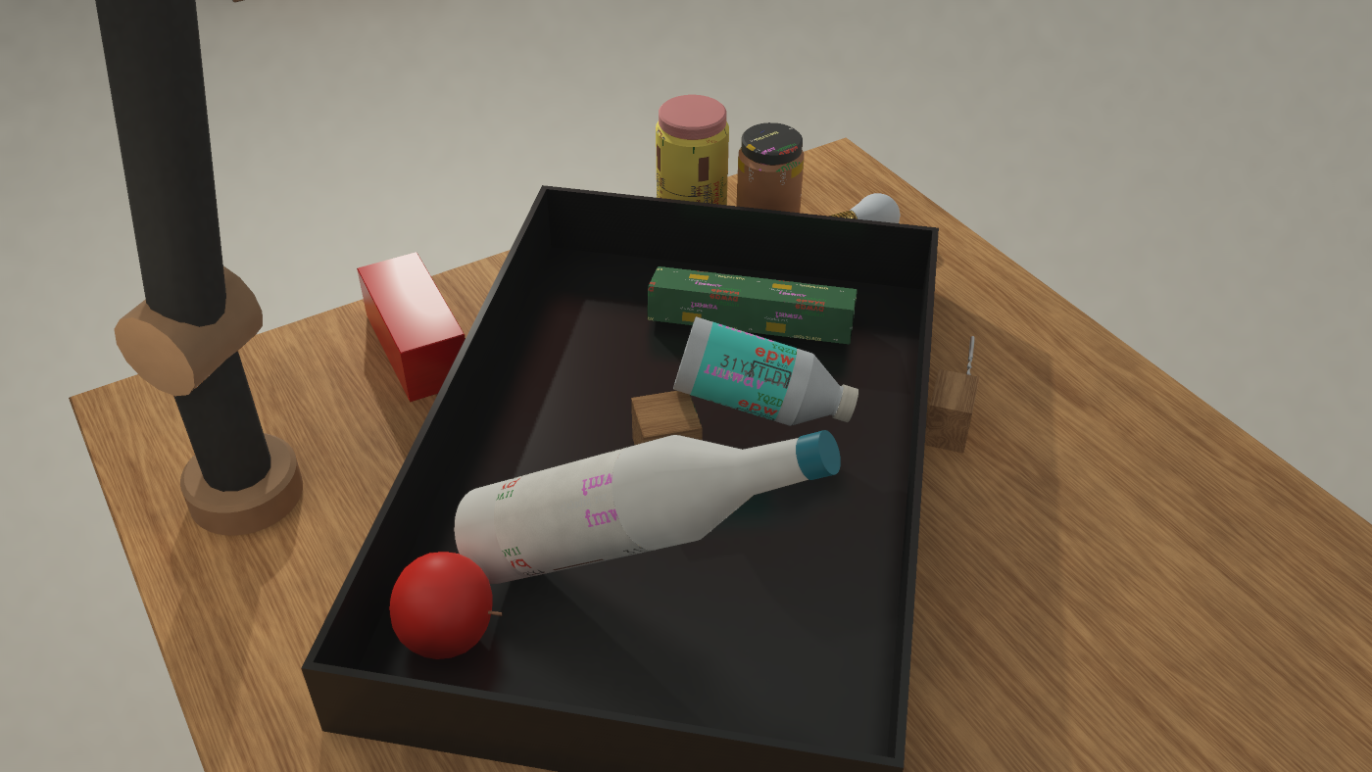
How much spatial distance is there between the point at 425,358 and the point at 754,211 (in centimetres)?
35.7

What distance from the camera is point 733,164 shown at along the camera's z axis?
8.571ft

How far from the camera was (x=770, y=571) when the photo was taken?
0.992 metres

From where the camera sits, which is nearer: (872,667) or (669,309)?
(872,667)

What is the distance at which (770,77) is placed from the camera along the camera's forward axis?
2.890 meters

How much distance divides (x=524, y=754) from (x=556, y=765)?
0.023 m

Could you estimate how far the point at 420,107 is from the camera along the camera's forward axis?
2784 millimetres

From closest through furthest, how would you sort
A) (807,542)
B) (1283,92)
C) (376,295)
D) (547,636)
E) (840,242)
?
1. (547,636)
2. (807,542)
3. (376,295)
4. (840,242)
5. (1283,92)

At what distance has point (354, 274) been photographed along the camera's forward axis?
2.322 m

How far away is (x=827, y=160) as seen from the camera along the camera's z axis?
1.454m

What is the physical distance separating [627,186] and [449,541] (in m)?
1.624

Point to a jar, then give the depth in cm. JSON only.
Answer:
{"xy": [692, 150], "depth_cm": 127.6}

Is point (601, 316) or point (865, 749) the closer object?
point (865, 749)

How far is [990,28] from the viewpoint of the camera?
3.080m

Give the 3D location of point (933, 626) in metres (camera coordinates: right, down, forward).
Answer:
(0.189, 0.184, 0.956)

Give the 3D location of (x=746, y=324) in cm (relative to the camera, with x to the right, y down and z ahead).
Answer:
(5.8, -5.9, 119.6)

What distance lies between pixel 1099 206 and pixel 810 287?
4.908ft

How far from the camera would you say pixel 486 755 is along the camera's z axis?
0.867 meters
